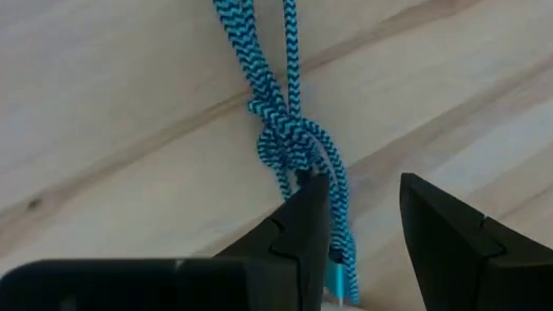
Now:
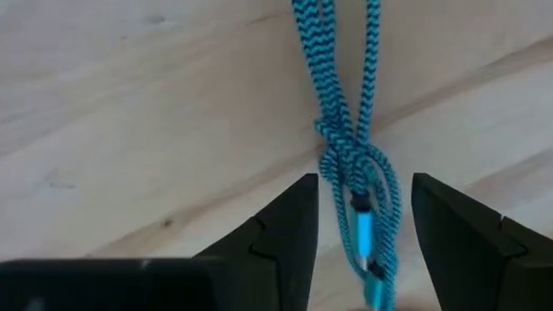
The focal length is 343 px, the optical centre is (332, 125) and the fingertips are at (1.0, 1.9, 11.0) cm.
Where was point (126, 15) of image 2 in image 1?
out of view
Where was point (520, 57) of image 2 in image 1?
[416, 13]
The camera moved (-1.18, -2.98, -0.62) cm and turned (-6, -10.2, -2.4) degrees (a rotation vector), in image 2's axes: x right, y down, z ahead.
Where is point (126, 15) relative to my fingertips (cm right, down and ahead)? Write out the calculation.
In image 1: out of view, so can't triangulate
Depth ≈ 10.5 cm
Right of the camera = (x - centre x) · depth / focal length = (126 - 332) · 10.5 / 343 = -6.3 cm
Down from the camera = (y - centre y) · depth / focal length = (15 - 125) · 10.5 / 343 = -3.4 cm
From the fingertips = (right, down, depth) - fingertips = (-6.3, -3.4, 10.5) - (1.0, 1.9, 11.0) = (-7.3, -5.3, -0.5) cm
Between the fingers? no
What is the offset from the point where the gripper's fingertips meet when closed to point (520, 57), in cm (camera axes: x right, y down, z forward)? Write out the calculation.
In image 1: (416, 13)
Lens distortion: small
With the camera's turn undone = (416, 13) rotated by (6, 10.2, 2.4) degrees = (496, -32)
Shift in y = -32 - 57 = -89 px
Pixels from centre = -32 - 125 = -157 px
Depth = (focal length · move down - pixels from centre · move ahead) / shift = (343 · (-2.98) - (-157) · (-0.62)) / (-89) = (-1022.14 - 97.34) / (-89) = -1119.48 / (-89) = 12.6 cm
Right of the camera = (x - centre x) · depth / focal length = (520 - 332) · 12.6 / 343 = 6.9 cm
Down from the camera = (y - centre y) · depth / focal length = (57 - 125) · 12.6 / 343 = -2.5 cm
From the fingertips = (right, down, depth) - fingertips = (6.9, -2.5, 12.6) - (1.0, 1.9, 11.0) = (5.9, -4.4, 1.6) cm
Between the fingers? no
